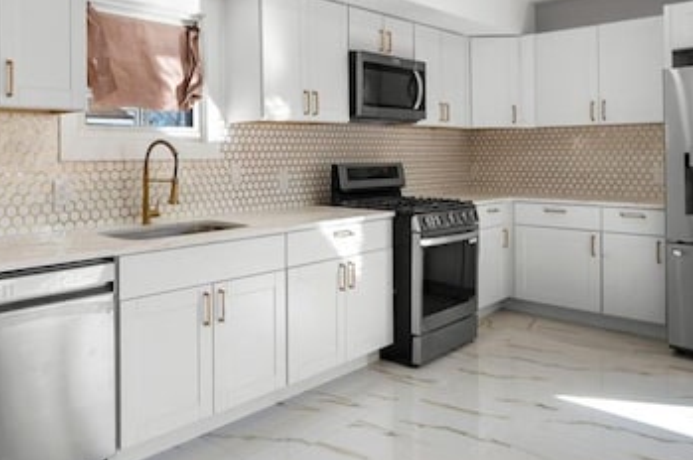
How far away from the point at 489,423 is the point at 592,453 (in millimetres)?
454

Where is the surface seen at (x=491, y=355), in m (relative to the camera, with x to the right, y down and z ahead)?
(0.89, 0.78, 4.32)

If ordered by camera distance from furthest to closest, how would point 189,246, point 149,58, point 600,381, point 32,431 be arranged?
1. point 600,381
2. point 149,58
3. point 189,246
4. point 32,431

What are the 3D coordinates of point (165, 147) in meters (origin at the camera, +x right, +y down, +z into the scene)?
(-1.00, -0.45, 3.34)

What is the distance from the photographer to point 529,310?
17.8 feet

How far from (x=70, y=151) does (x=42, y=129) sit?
0.57 ft

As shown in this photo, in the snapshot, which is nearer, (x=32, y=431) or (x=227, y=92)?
(x=32, y=431)

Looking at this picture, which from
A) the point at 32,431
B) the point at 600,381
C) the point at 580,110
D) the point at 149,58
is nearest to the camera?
the point at 32,431

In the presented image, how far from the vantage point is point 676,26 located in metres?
4.29

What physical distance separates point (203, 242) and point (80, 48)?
1000 millimetres

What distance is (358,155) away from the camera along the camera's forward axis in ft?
15.4

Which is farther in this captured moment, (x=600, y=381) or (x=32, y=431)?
(x=600, y=381)

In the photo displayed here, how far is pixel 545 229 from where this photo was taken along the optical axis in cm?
516

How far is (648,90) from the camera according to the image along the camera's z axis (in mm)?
4742

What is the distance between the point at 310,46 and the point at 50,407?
2445 mm

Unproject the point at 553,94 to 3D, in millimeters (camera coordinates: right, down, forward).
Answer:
(1602, -1095, 5183)

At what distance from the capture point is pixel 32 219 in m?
2.74

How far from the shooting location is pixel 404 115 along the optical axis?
4.40 m

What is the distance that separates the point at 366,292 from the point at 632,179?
2570 mm

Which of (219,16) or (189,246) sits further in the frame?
(219,16)

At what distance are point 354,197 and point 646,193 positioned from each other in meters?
2.28

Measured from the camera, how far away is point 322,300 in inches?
138

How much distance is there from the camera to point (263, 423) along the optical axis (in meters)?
3.17
